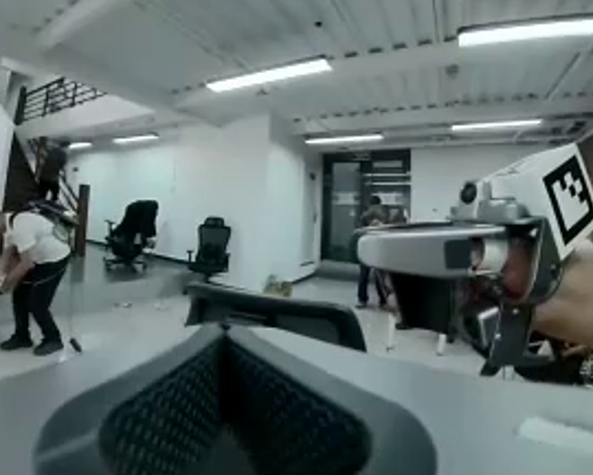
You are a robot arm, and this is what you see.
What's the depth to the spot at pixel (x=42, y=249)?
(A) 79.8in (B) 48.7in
(A) 79.8in
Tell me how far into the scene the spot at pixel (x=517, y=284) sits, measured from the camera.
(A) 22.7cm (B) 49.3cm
(A) 22.7cm
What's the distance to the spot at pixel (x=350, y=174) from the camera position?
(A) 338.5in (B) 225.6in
(B) 225.6in
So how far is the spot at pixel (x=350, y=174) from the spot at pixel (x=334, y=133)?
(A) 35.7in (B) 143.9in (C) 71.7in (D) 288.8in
(A) 35.7in
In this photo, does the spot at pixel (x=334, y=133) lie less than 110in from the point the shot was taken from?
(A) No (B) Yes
(A) No
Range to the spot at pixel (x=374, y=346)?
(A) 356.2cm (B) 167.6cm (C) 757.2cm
(A) 356.2cm
